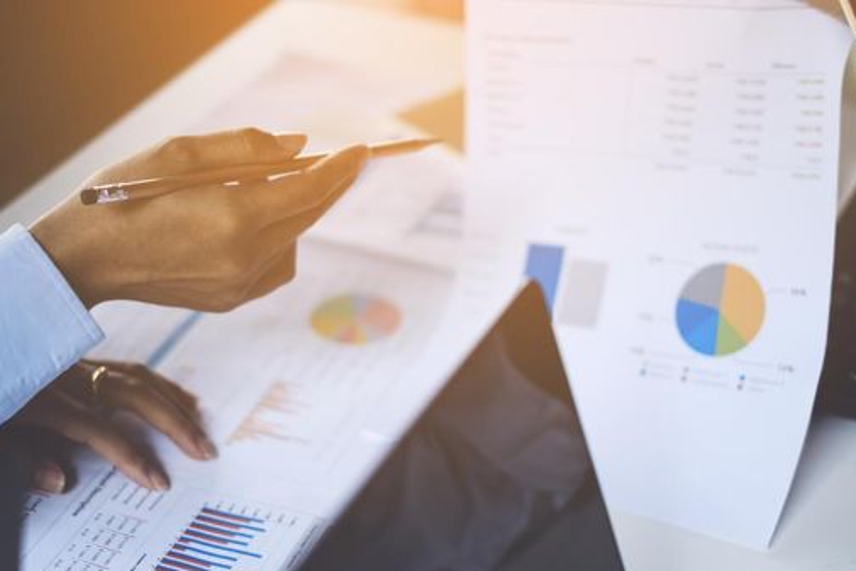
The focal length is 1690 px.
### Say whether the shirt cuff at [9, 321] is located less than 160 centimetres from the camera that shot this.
Yes.

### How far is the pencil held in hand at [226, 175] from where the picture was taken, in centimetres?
~82.5 centimetres.

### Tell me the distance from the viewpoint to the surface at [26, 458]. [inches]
~33.5 inches.

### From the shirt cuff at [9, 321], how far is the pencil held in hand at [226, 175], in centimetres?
~12.5 centimetres.

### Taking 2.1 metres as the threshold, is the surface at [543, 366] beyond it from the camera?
No.

